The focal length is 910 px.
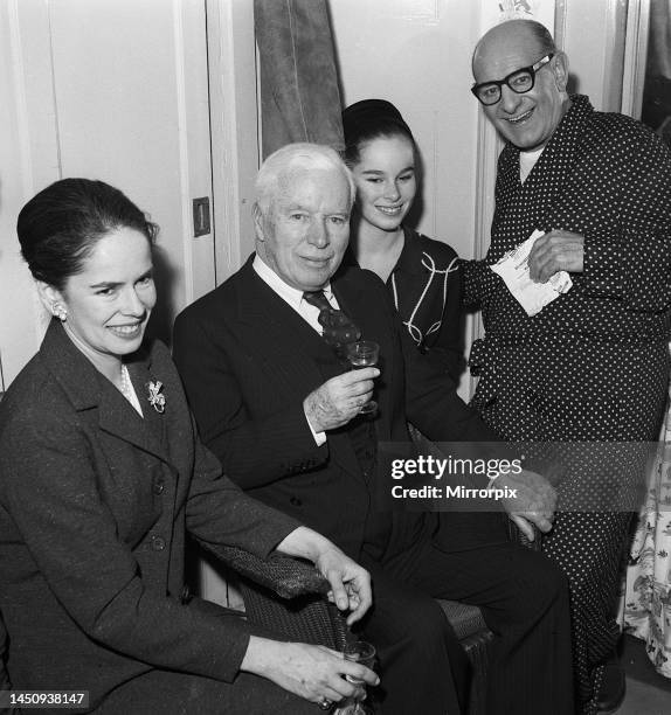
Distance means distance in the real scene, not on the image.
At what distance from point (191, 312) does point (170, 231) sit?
482mm

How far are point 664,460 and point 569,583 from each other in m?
0.66

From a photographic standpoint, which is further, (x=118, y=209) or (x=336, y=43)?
(x=336, y=43)

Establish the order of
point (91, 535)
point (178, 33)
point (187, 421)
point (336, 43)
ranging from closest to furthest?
point (91, 535), point (187, 421), point (178, 33), point (336, 43)

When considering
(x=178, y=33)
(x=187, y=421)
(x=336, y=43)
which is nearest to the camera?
(x=187, y=421)

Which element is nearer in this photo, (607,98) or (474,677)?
(474,677)

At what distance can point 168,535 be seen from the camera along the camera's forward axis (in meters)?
1.90

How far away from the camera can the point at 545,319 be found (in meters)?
2.60

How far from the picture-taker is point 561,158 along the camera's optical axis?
8.40ft

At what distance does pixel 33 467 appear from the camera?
64.6 inches

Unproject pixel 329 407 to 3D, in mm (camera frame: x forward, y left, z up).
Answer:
(2111, 15, -116)

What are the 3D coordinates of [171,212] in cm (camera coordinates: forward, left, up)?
(264, 48, 42)

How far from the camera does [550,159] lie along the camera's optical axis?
2.57m

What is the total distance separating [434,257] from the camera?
292 centimetres

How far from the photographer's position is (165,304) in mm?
2680

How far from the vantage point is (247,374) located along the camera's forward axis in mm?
2227

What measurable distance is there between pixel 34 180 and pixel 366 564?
1.22 metres

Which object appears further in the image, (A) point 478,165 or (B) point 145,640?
(A) point 478,165

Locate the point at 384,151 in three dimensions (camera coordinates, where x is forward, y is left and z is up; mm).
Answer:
(2709, -145, 616)

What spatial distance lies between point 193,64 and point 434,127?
112 cm

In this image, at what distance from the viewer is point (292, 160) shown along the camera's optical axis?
226 centimetres

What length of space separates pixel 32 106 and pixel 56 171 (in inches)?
6.4

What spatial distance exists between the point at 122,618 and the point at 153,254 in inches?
48.3
